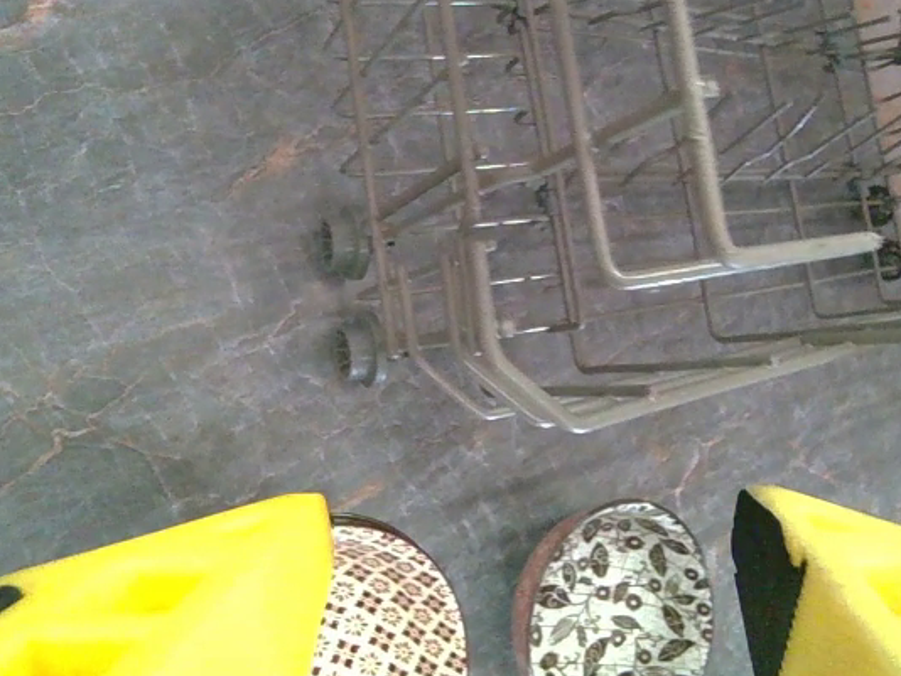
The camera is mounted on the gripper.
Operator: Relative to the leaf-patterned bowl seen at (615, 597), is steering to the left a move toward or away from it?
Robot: away from
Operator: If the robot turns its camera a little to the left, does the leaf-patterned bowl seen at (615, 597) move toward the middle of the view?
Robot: no
